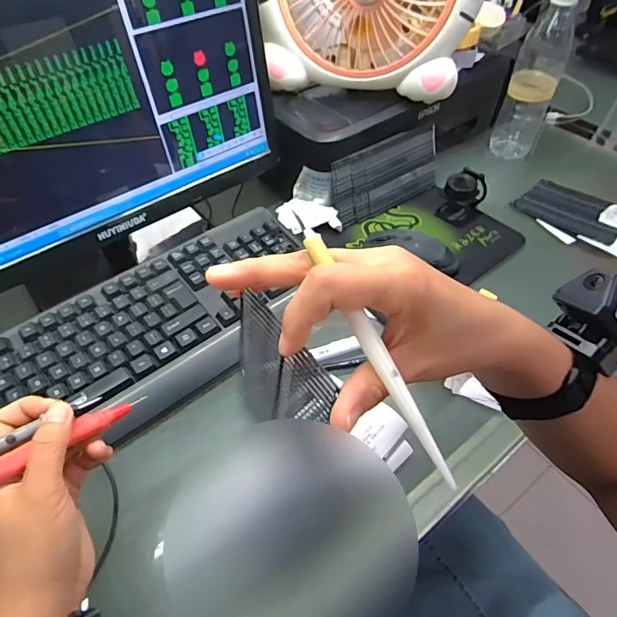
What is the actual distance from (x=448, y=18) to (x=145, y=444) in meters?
0.552

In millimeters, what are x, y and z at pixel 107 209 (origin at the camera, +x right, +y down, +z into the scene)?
(-216, -107, 472)

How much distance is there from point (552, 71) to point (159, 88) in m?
0.562

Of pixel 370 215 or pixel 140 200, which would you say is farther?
pixel 370 215

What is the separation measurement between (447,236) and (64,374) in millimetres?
483

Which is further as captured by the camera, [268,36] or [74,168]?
[74,168]

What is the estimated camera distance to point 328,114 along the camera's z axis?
552 millimetres

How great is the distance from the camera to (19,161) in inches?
25.16

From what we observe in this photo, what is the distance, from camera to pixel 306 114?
1.804ft

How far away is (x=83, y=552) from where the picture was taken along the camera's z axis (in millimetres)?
284

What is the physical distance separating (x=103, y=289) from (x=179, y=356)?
117 mm

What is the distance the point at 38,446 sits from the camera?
267 mm

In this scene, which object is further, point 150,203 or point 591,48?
point 591,48

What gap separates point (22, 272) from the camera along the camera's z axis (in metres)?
0.489

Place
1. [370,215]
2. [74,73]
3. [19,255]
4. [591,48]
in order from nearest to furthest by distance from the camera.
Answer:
[74,73], [19,255], [370,215], [591,48]

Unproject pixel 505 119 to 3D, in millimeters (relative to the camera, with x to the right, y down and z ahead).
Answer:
(312, -300, 707)

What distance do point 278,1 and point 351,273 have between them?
0.445 m

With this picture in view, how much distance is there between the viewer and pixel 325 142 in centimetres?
52.5

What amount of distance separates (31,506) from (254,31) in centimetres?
47.9

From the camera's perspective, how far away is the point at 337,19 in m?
0.601

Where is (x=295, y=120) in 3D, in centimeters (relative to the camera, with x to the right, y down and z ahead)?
(-1.6, -23.2, 54.5)

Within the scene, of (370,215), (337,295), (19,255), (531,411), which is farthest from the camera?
(370,215)

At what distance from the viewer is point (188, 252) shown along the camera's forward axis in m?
0.505
